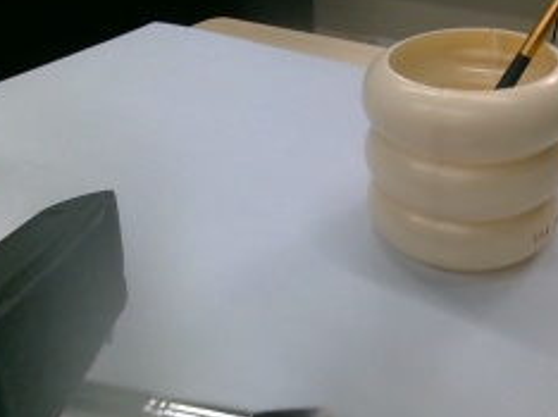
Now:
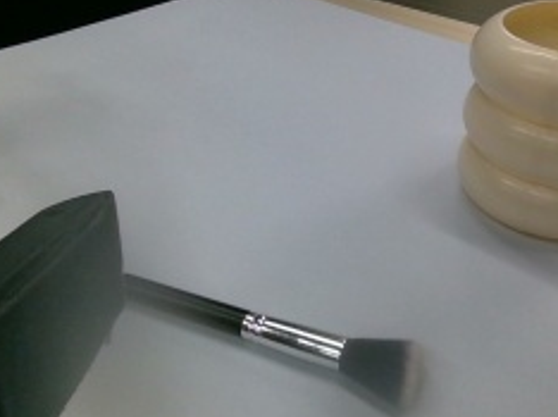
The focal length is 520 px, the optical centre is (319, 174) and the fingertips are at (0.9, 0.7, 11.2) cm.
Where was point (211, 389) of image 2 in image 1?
out of view
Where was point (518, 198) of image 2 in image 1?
[426, 235]
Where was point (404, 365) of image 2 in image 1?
out of view
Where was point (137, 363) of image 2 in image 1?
out of view
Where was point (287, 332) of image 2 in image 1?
[191, 413]
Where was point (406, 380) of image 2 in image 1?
out of view
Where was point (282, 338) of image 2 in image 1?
out of view
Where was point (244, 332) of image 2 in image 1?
out of view
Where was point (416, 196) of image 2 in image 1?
[330, 241]
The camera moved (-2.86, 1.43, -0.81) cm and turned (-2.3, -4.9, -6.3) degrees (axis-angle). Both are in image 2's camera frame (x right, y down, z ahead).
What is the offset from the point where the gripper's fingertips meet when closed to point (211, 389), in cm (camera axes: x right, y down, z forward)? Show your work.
In image 1: out of view, so can't triangulate
Depth: about 20.8 cm
Right of the camera = (x - centre x) * depth / focal length = (211 - 319) * 20.8 / 520 = -4.3 cm
Down from the camera = (y - centre y) * depth / focal length = (389 - 174) * 20.8 / 520 = 8.6 cm
Offset = (right, down, depth) - fingertips = (-4.3, 8.6, 20.8) - (0.9, 0.7, 11.2) = (-5.2, 7.9, 9.6) cm
Between the fingers? no
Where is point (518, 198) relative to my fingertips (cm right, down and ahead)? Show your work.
In image 1: (426, 235)
Lens distortion: small
With the camera's turn undone = (426, 235) rotated by (2.3, 4.9, 6.3) degrees = (466, 229)
Shift in x = 466 - 518 = -52 px
Pixels from centre = 466 - 319 = 147 px
Depth = (focal length * move right - pixels from centre * move ahead) / shift = (520 * (-2.86) - 147 * (-0.81)) / (-52) = (-1487.2 - (-119.07)) / (-52) = -1368.13 / (-52) = 26.3 cm
Right of the camera = (x - centre x) * depth / focal length = (518 - 319) * 26.3 / 520 = 10.1 cm
Down from the camera = (y - centre y) * depth / focal length = (198 - 174) * 26.3 / 520 = 1.2 cm
Offset = (right, down, depth) - fingertips = (10.1, 1.2, 26.3) - (0.9, 0.7, 11.2) = (9.2, 0.5, 15.1) cm
Between the fingers? no
